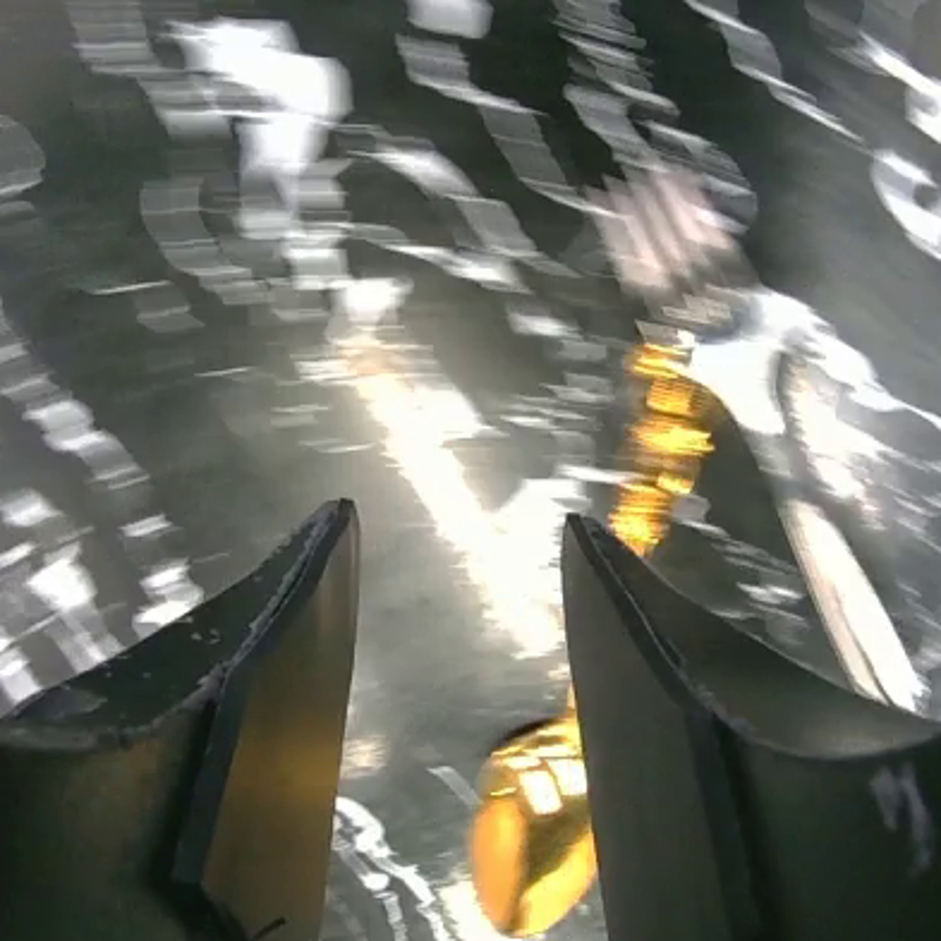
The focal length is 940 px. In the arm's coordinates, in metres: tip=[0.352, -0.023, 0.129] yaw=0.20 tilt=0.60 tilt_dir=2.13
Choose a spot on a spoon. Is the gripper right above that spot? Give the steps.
Spoon: pixel (530, 846)
Where the gripper would land: (556, 353)
Gap right in the image ≈ -0.003 m
Gap up in the image ≈ -0.156 m
Image right, in the arm's axes = (cos(yaw), sin(yaw)) = (cos(0.20), sin(0.20)) = (0.980, 0.199)
Image up, in the arm's axes = (-sin(yaw), cos(yaw)) = (-0.199, 0.980)
Move = gap right × image right + gap up × image up = -0.003 × (0.980, 0.199) + (-0.156) × (-0.199, 0.980) = (0.028, -0.153) m
New position = tip + move = (0.352, -0.023) + (0.028, -0.153) = (0.380, -0.176) m
Length of the move = √(0.028² + (-0.153)²) = 0.156 m
Lined up (within 0.02 m)? 0.156 ≥ 0.02, so no
